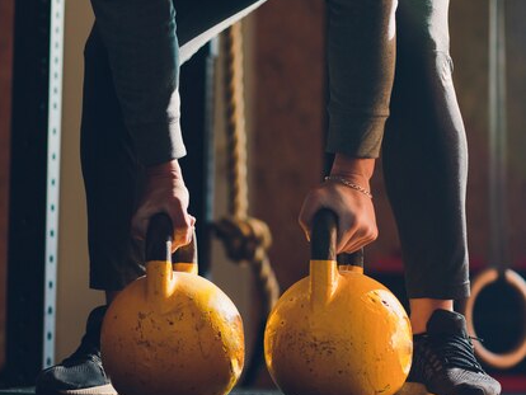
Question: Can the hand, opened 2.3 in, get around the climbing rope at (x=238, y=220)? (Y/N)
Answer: Y

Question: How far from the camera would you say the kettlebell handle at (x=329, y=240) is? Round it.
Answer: ~248 cm

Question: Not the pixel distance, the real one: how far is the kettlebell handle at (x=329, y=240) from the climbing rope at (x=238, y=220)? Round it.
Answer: ~122 cm

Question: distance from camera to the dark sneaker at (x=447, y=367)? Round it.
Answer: ~261 cm

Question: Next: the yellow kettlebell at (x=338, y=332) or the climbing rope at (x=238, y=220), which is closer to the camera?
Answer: the yellow kettlebell

